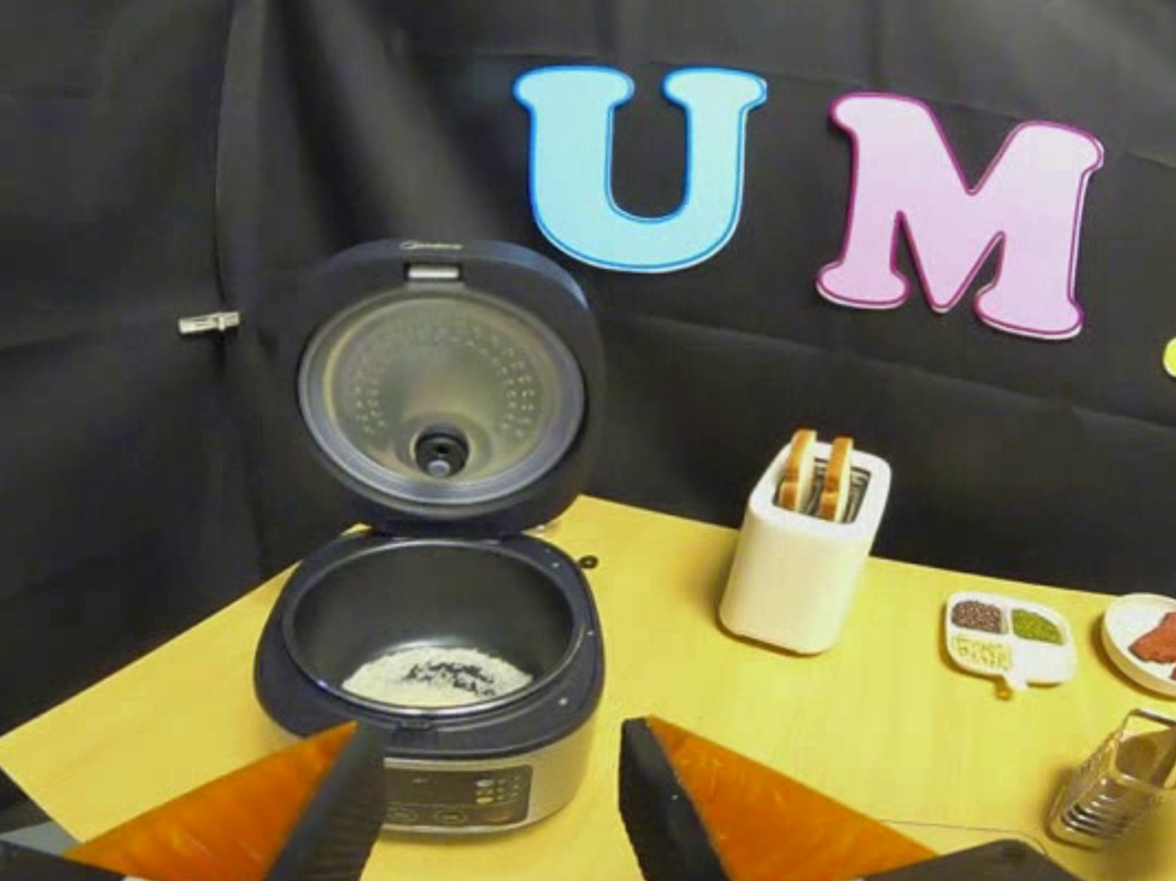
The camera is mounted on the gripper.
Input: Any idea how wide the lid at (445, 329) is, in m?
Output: ~0.210 metres
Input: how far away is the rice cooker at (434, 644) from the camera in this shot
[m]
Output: ~0.543 metres
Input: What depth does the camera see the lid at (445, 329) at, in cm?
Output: ~47.0 centimetres
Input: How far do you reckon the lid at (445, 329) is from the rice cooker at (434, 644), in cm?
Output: ~28.4 centimetres
